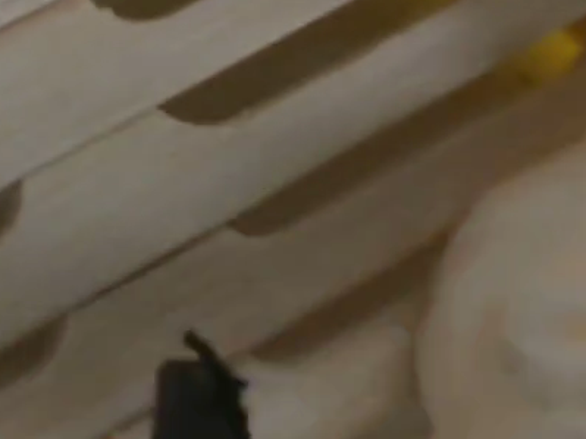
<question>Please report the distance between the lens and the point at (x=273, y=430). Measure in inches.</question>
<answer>5.5 in.</answer>
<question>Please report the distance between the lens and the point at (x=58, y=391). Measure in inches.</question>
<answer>5.1 in.</answer>
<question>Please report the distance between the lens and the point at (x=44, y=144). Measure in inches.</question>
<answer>5.1 in.</answer>
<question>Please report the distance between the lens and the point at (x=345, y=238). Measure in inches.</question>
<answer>5.7 in.</answer>
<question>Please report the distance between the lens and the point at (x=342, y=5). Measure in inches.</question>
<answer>5.8 in.</answer>
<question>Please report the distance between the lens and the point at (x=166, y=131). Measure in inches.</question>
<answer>5.3 in.</answer>
